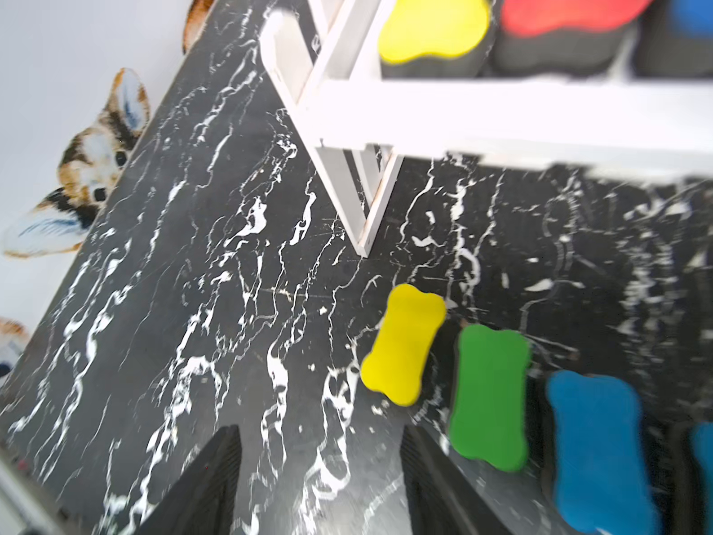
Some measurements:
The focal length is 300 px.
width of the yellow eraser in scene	0.04 m
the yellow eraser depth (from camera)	0.20 m
